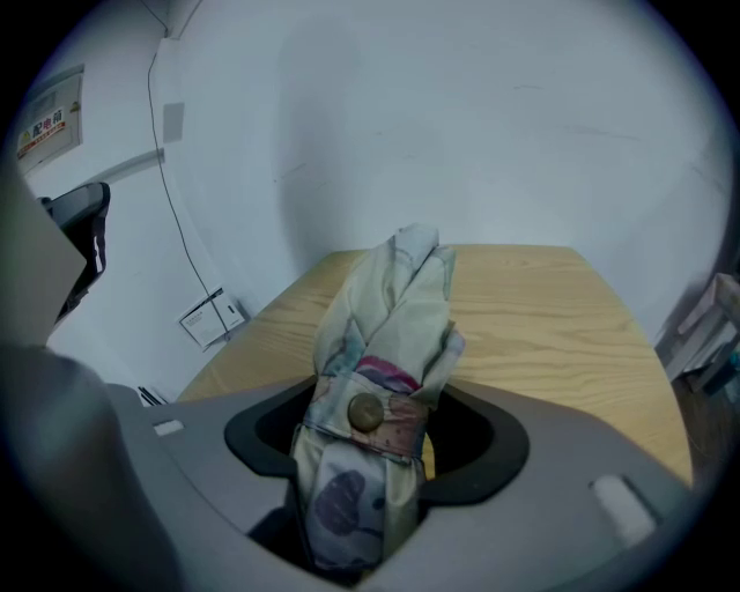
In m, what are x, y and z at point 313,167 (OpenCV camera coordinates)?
(-0.140, -0.309, 0.366)

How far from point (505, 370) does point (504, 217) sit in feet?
0.979

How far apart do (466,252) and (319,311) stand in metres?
0.293

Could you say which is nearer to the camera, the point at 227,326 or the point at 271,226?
the point at 271,226

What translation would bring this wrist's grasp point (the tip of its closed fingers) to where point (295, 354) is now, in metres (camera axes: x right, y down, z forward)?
(-0.091, 0.028, 0.104)

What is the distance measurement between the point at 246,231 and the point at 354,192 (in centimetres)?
50.7

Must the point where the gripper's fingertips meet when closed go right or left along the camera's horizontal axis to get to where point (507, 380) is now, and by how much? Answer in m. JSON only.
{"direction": "right", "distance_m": 0.128}

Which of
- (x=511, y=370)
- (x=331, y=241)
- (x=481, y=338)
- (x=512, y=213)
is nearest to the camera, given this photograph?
(x=511, y=370)

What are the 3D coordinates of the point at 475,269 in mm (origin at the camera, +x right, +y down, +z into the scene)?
(173, -38, 263)

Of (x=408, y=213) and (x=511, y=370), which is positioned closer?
(x=511, y=370)

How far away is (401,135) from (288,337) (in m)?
0.408

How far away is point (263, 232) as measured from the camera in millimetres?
562

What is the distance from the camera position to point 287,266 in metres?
0.616

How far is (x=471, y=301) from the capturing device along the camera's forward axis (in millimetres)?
212

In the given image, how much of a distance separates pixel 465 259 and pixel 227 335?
116.1 cm

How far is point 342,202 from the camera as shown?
40.0 centimetres

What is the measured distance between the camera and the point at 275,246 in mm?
578

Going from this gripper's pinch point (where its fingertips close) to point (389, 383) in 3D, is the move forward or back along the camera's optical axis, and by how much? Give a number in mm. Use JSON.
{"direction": "back", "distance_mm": 42}

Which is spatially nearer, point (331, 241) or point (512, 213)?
point (512, 213)

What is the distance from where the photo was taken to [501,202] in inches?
10.52

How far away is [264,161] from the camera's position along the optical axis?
394 mm

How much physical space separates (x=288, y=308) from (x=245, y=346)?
0.100m

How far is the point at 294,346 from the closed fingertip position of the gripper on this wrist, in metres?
0.154

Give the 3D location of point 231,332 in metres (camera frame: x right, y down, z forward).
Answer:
(-0.792, 0.227, 0.832)

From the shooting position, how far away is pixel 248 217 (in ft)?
1.806

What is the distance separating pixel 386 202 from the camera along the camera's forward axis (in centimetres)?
36.2

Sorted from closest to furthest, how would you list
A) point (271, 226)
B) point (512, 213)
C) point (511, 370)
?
point (511, 370)
point (512, 213)
point (271, 226)
